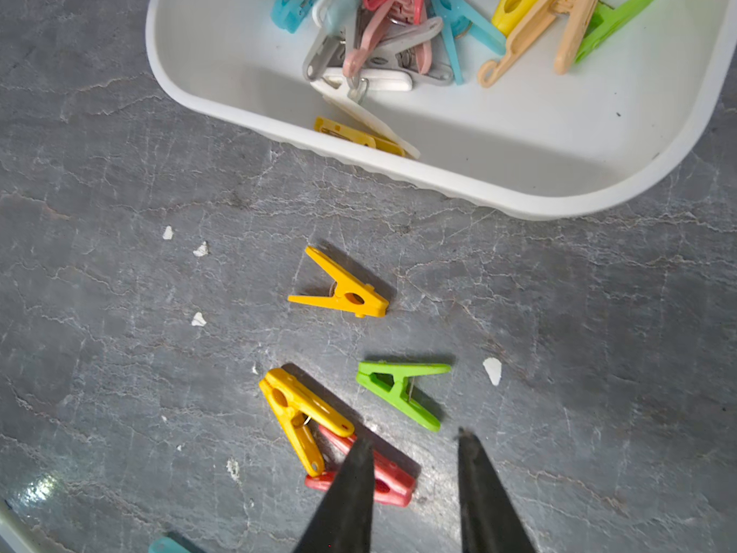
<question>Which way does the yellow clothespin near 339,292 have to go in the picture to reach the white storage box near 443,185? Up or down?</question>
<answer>up</answer>
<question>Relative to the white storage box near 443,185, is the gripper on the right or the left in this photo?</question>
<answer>left</answer>
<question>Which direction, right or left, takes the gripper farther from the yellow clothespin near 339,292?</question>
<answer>right</answer>
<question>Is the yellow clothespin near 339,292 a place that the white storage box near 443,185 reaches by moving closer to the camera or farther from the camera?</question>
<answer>farther</answer>
